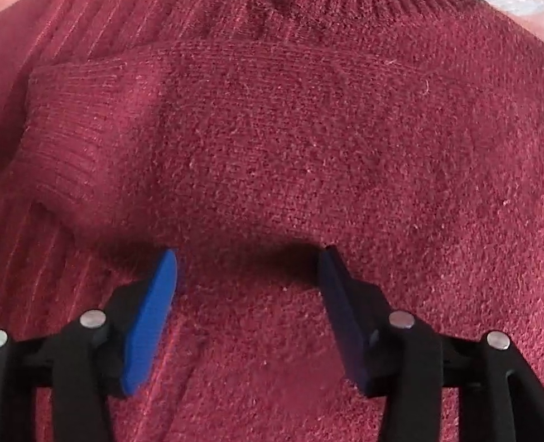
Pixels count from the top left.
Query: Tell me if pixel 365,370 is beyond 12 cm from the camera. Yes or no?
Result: no
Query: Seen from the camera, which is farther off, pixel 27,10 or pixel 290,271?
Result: pixel 27,10
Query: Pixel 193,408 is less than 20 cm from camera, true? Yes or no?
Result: yes
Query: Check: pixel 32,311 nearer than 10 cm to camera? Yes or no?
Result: no
